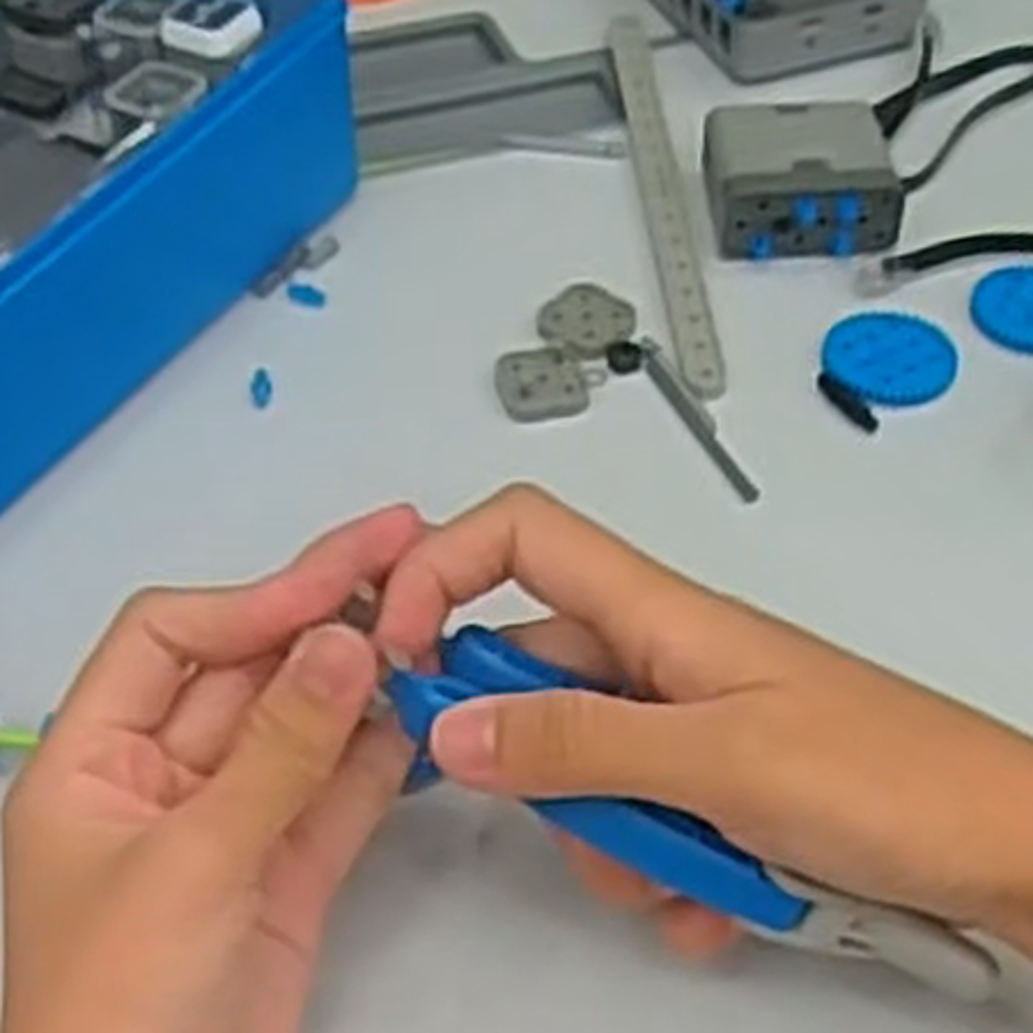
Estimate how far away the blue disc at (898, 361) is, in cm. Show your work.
Opposite edges: (819, 360), (959, 360)
Physical size ≈ 4.1 cm
Apparent size = 959 − 819 = 140 px
Focal length ≈ 1750 px
Depth = focal length × physical size ÷ apparent size = 1750 × 4.1 ÷ 140 = 51.2 cm
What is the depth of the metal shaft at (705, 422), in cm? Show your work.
Opposite edges: (638, 343), (758, 501)
Physical size ≈ 5.7 cm
Apparent size = √((758 − 638)² + (501 − 343)²) = 198 px
Depth = focal length × physical size ÷ apparent size = 1750 × 5.7 ÷ 198 = 50.4 cm
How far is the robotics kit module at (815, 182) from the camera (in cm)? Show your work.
Opposite edges: (704, 184), (903, 184)
Physical size ≈ 6.3 cm
Apparent size = 903 − 704 = 199 px
Depth = focal length × physical size ÷ apparent size = 1750 × 6.3 ÷ 199 = 55.4 cm
